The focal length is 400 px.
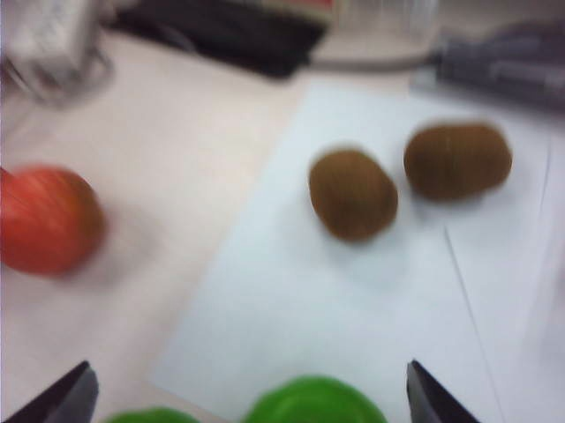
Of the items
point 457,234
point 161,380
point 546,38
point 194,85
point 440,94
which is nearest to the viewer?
point 161,380

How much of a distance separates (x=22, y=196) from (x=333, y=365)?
0.223 meters

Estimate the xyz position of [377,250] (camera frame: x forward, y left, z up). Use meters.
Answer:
(0.290, -0.065, -0.029)

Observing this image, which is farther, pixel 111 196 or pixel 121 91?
pixel 121 91

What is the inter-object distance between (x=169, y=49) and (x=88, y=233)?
0.264 meters

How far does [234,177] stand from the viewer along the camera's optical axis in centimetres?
34.3

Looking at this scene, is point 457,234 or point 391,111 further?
point 391,111

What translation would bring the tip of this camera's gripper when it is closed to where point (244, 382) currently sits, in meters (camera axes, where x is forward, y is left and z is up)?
(0.154, 0.018, -0.070)

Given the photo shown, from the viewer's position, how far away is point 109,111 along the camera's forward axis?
1.338 feet

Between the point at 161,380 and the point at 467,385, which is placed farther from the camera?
the point at 161,380

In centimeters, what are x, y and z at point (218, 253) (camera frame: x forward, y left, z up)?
(30.3, 5.2, -3.3)

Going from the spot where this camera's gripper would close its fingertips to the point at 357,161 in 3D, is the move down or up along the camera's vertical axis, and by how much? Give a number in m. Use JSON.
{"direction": "up", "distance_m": 0.070}

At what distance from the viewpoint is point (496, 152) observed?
0.270 m

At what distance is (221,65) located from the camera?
0.429m

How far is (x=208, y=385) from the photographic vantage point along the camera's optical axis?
0.251 metres

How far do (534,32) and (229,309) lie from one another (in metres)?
0.378

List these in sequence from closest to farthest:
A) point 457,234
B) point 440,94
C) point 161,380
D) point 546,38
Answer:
point 161,380, point 457,234, point 546,38, point 440,94

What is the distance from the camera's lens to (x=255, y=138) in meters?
0.366

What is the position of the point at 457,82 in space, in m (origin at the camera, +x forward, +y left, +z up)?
(0.366, -0.154, 0.116)

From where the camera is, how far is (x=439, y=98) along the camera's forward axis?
36.7cm

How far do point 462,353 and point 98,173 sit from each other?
323 millimetres

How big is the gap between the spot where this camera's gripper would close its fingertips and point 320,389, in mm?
101

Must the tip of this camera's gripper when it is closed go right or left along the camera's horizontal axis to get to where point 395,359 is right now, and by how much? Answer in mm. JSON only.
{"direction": "right", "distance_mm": 75}

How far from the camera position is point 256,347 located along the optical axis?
26.1 centimetres

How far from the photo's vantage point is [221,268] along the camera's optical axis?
0.971 ft

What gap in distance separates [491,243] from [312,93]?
0.211 m

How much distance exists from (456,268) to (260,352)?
144 mm
